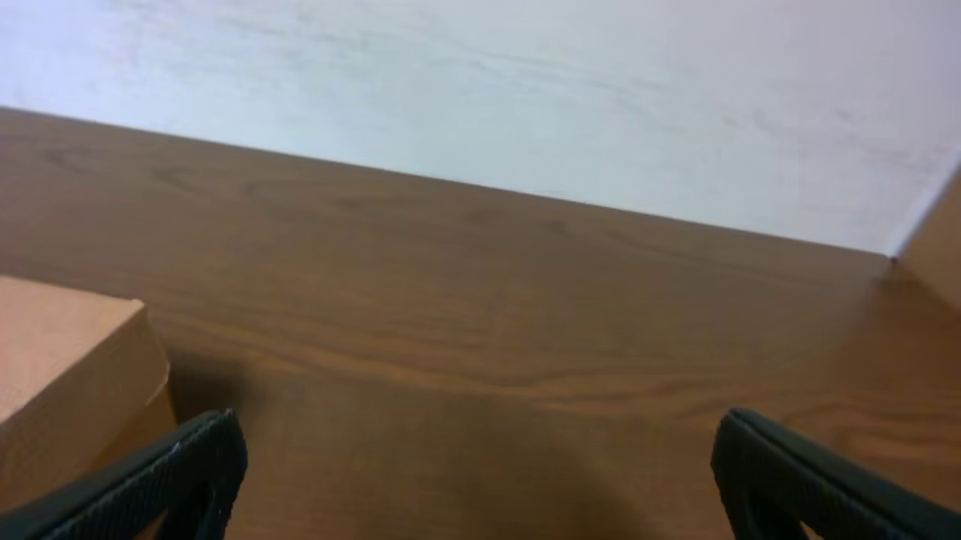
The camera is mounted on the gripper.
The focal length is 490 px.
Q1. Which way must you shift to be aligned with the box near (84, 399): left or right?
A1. left

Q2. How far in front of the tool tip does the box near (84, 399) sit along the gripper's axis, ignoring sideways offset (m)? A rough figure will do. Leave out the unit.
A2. 0.06

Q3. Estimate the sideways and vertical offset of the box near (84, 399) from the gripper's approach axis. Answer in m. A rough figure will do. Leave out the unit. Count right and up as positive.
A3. -0.14, -0.04

